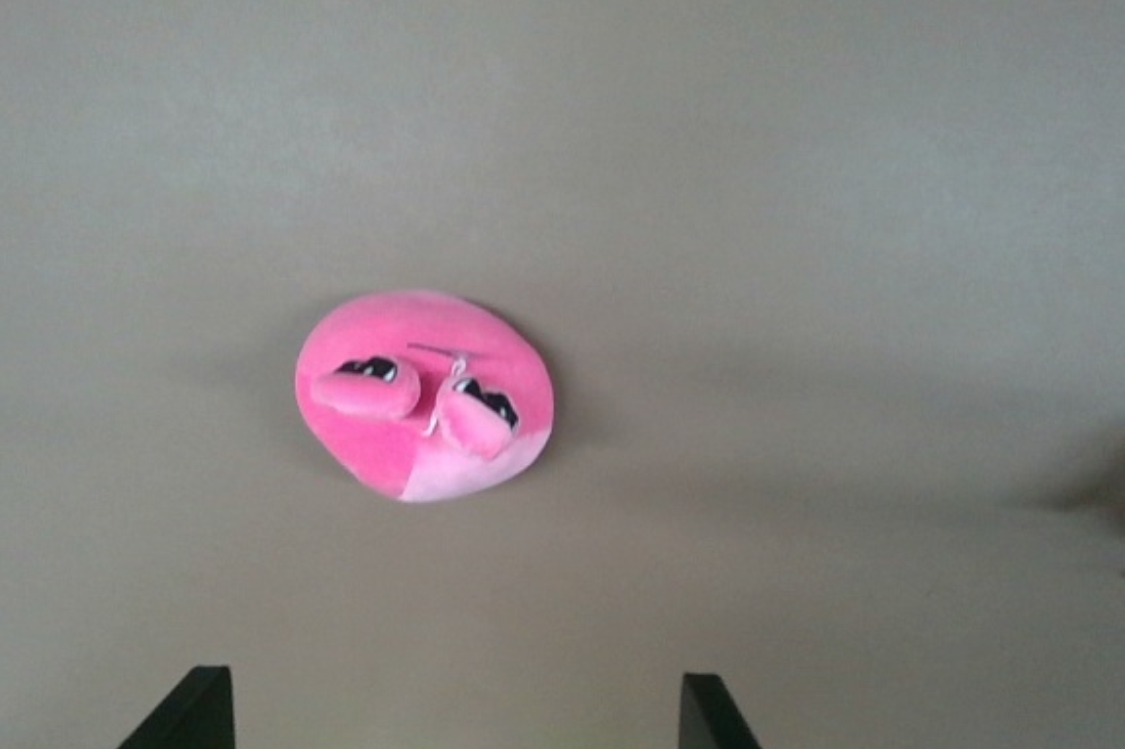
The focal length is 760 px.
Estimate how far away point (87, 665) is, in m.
0.703
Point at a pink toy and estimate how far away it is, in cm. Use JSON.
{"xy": [423, 392], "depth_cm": 47.3}
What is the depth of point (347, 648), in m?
0.681
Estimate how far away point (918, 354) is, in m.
0.592
